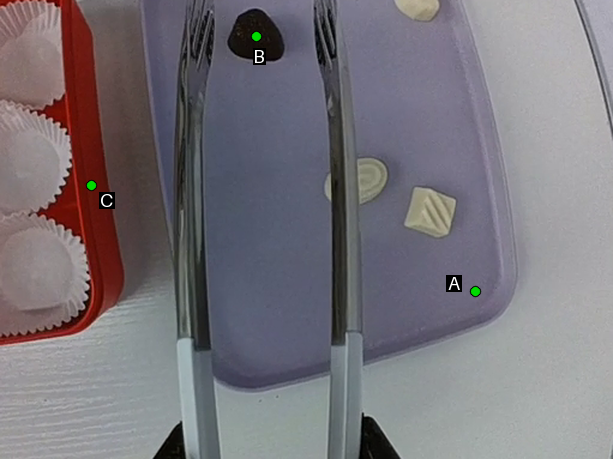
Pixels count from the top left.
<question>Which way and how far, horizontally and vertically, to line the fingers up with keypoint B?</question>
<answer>In the plane at right angles to the fingers, the tool must move to align with keypoint B by 0.008 metres to the left and 0.091 metres up.</answer>
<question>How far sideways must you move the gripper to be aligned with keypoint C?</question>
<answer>Measured left/right from the fingertips, keypoint C sits 0.083 metres to the left.</answer>
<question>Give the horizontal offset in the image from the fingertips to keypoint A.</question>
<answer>For the fingers to line up with keypoint A, the hand should shift 0.141 metres to the right.</answer>
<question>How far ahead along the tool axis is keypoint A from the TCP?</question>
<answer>The approach depth from the fingertips to keypoint A is about 0.152 metres.</answer>
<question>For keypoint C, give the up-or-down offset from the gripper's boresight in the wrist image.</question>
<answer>On the wrist cam picture, keypoint C is away from where the fingers aim, vertically, by 0.028 metres up.</answer>
